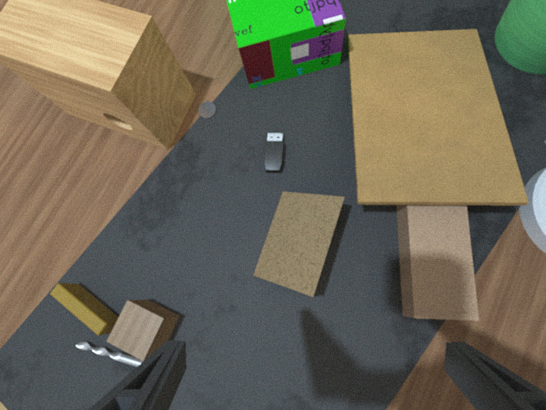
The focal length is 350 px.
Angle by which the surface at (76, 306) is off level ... 1°
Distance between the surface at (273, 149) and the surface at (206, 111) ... 3.2 inches
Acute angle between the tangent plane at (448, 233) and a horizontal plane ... 0°
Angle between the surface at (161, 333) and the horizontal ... 90°
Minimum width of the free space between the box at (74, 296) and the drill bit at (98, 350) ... 0.5 inches
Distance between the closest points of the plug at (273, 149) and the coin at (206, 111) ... 2.4 inches
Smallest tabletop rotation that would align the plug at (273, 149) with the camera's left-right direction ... 86°
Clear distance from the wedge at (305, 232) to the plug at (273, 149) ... 0.7 inches
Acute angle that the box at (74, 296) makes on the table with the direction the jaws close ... 34°
